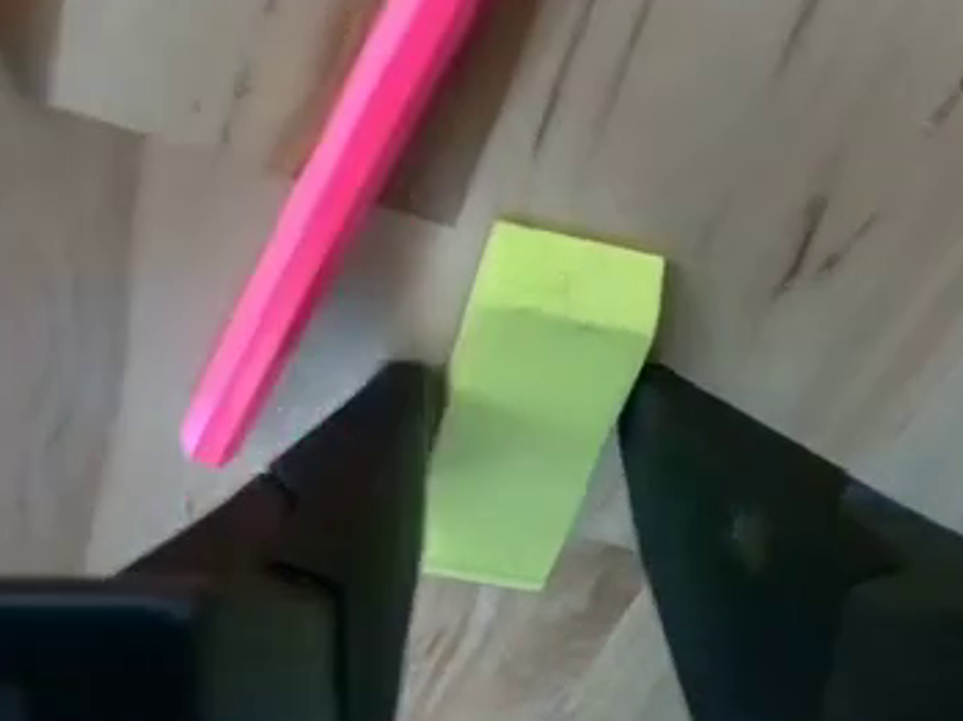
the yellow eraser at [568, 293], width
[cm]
2 cm
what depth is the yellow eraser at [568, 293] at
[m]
0.09 m
